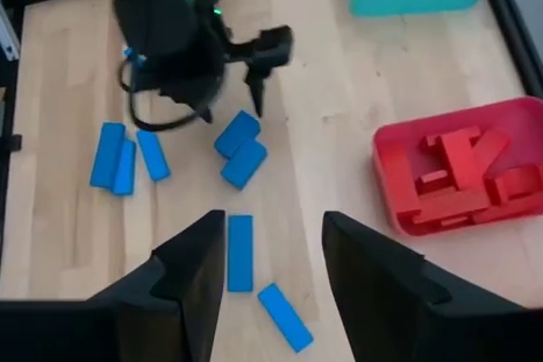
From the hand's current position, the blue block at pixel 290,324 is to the right.
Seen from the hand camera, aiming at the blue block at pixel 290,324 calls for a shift down.
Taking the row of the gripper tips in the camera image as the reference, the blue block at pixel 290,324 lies below it.
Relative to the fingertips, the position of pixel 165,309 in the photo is lower.
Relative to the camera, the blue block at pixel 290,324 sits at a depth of 416 mm.
